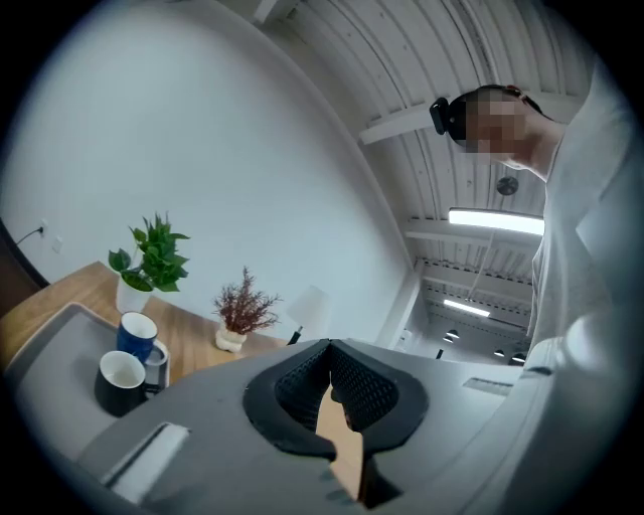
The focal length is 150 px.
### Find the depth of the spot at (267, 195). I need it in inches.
40.4 in

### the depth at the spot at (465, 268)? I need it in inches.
93.0 in

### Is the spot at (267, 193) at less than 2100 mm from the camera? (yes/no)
yes

